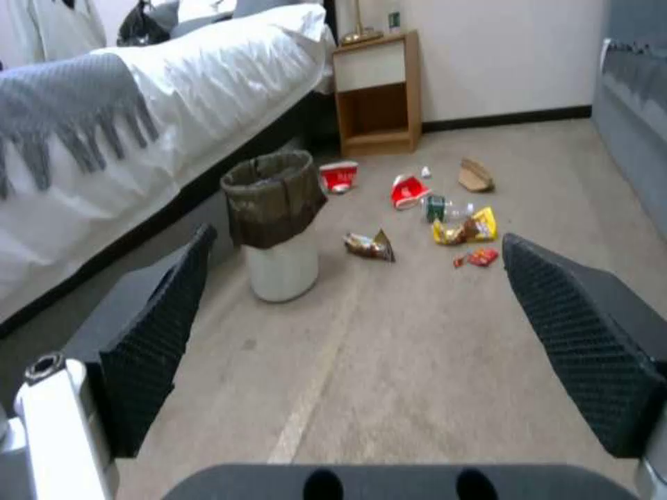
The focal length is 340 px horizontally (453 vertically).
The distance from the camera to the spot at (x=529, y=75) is 167.4 centimeters.
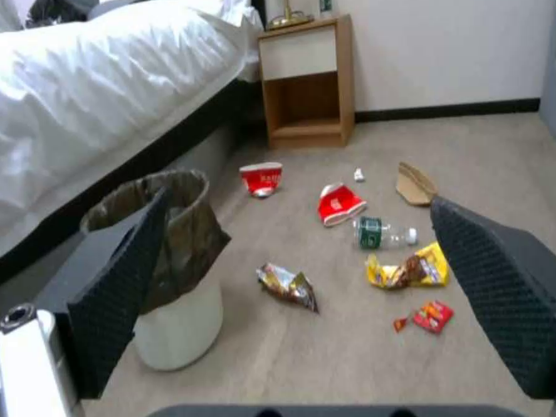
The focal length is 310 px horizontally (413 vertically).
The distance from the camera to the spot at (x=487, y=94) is 141.2 centimeters.
